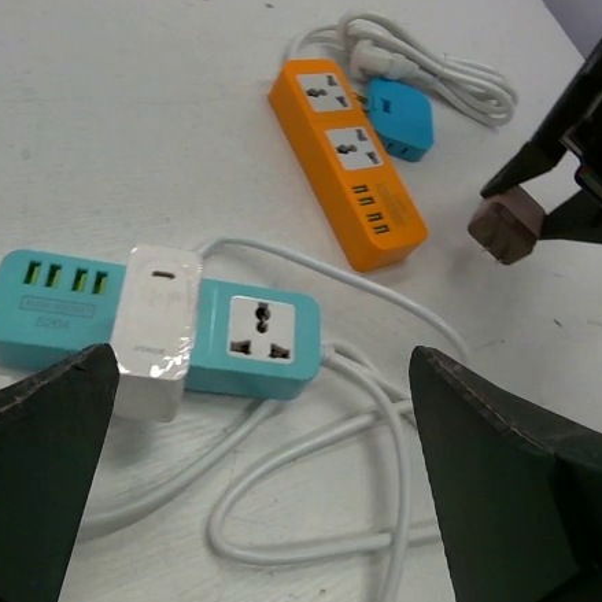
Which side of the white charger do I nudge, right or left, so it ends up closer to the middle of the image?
left
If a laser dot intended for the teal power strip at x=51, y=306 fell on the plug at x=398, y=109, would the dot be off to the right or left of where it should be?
right
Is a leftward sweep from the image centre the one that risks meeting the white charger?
yes
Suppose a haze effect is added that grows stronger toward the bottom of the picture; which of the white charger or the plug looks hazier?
the white charger
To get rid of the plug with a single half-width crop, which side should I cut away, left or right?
right
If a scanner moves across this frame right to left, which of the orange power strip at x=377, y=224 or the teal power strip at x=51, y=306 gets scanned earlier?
the orange power strip
